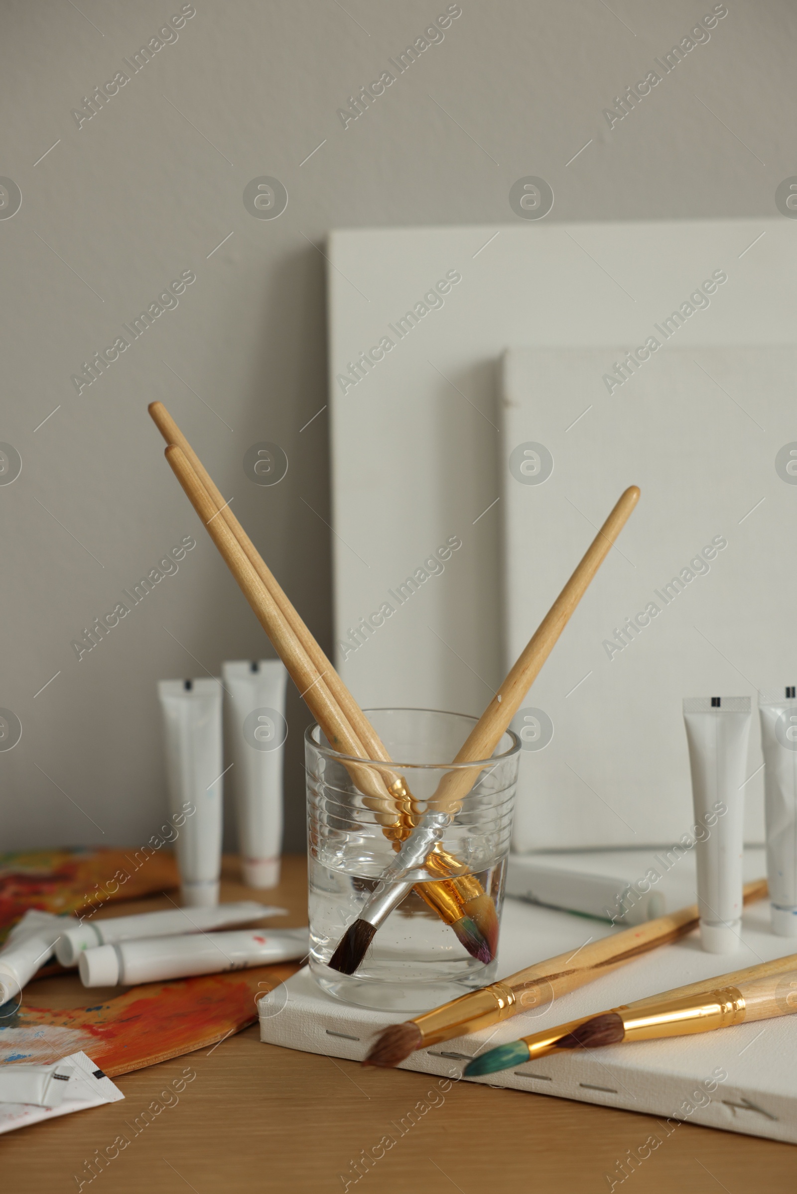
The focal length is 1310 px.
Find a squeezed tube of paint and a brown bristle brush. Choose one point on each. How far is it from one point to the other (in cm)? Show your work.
Squeezed tube of paint: at (720, 811), depth ≈ 44.6 cm
Brown bristle brush: at (317, 680), depth ≈ 41.7 cm
Gap in the image plane ≈ 14.3 cm
Depth gap = 44.6 - 41.7 = 2.9 cm
Total distance = sqrt(gap in the image plane^2 + depth gap^2) = sqrt(14.3^2 + 2.9^2) = 14.6 cm
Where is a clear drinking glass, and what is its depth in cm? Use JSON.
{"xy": [369, 848], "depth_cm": 41.4}
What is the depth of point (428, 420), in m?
0.542
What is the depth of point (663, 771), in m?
0.532
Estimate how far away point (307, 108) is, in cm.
54.2
